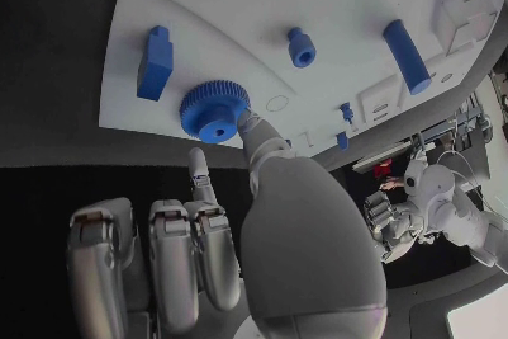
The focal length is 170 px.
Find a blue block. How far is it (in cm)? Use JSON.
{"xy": [156, 64], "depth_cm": 6.0}
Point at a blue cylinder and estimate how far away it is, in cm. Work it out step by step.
Pixel: (302, 51)
Endpoints: (291, 30), (308, 64)
Size in pixels = √((308 - 291)² + (64 - 30)²) = 38 px
Real size ≈ 1.7 cm
Distance = focal length × real size / size in pixels = 170 × 1.7 / 38 = 7.6 cm
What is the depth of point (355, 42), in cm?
8.1
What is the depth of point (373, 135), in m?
0.35
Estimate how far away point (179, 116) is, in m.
0.14
